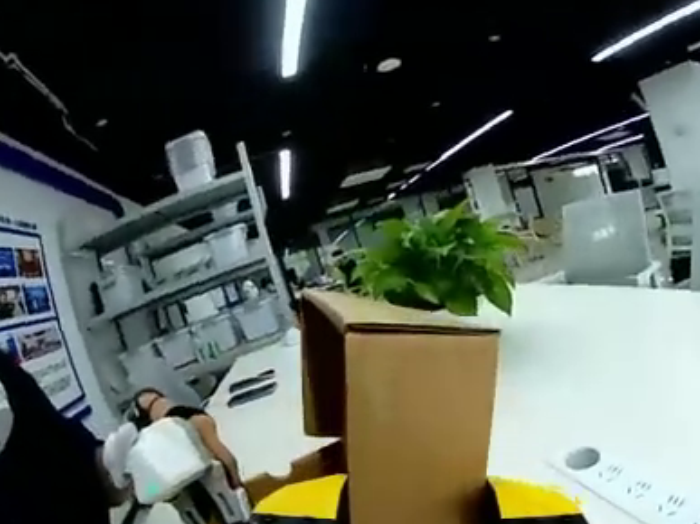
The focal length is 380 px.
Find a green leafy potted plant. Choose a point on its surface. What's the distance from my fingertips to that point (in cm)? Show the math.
Where the fingertips would meet: at (433, 464), depth ≈ 12.8 cm
Green leafy potted plant: at (442, 261), depth ≈ 69.6 cm
Forward = object depth − fingertip depth = 69.6 − 12.8 = 56.8 cm
Right of the fingertips ≈ 6.3 cm
Down from the fingertips ≈ -14.3 cm
Distance = √(forward² + right² + down²) = √(56.8² + 6.3² + (-14.3)²) = 58.9 cm
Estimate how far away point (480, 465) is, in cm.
10.1
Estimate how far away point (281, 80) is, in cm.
262.8
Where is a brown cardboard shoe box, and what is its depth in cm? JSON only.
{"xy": [398, 378], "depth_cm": 9.1}
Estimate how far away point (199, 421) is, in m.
0.339
